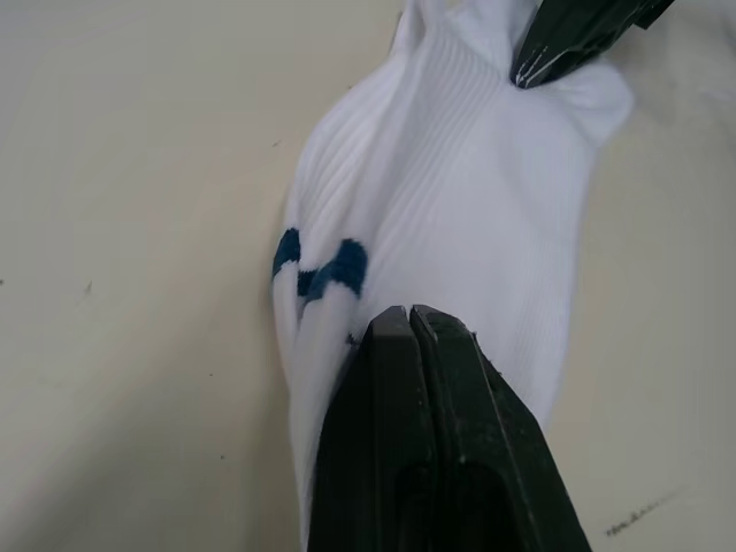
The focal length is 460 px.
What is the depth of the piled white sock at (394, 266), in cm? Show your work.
Physical span ≈ 7.9 cm
Edge pixels: (282, 238), (569, 312)
Apparent span = √((569 − 282)² + (312 − 238)²) = 296 px
Distance from the camera = focal length × physical span ÷ apparent span = 460 × 7.9 ÷ 296 = 12.3 cm
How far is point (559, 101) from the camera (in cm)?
17.3
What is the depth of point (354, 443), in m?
0.062
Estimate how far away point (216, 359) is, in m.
0.103
